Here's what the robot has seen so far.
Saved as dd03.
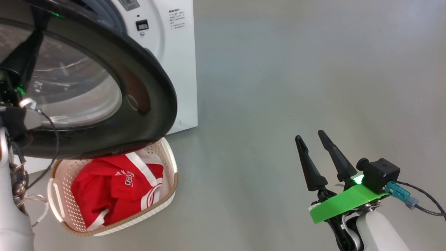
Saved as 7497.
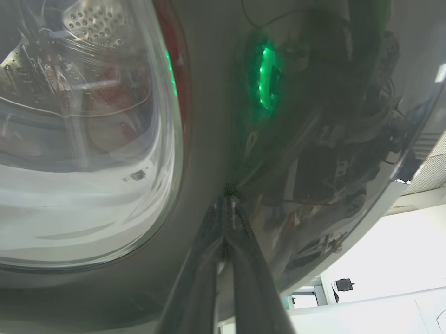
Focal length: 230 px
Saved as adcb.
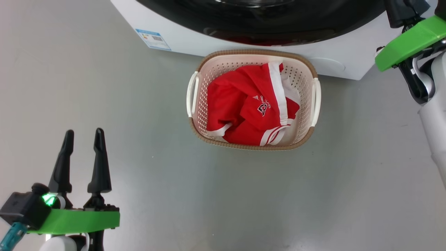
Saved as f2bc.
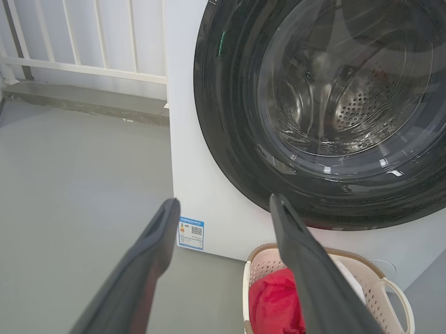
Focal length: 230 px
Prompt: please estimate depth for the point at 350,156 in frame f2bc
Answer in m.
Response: 0.38

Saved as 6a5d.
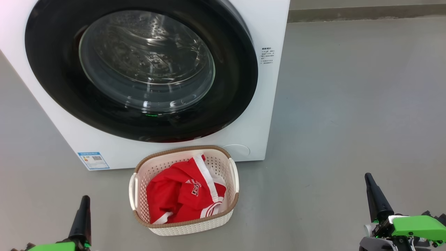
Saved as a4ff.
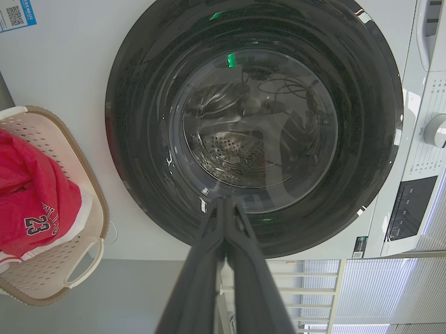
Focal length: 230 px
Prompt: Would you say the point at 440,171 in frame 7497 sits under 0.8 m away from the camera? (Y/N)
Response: N

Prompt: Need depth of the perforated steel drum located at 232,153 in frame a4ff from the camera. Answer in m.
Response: 0.42

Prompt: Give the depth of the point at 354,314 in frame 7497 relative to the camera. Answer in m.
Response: 0.97

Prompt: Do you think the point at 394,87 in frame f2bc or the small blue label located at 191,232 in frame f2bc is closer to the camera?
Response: point at 394,87 in frame f2bc

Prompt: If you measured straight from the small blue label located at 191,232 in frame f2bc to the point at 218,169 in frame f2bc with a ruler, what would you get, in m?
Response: 0.19

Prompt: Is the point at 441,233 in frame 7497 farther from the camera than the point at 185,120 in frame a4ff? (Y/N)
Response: Y

